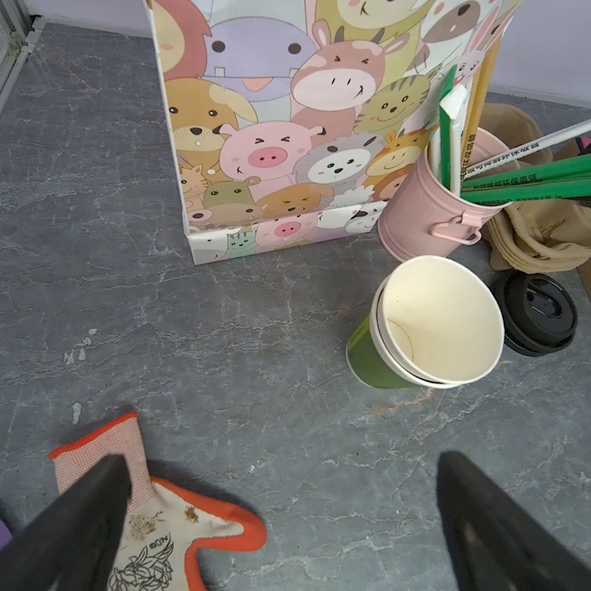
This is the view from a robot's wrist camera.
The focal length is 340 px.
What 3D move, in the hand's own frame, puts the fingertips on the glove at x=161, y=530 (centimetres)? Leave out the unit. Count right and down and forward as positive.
-8.5, +18.7, +8.9
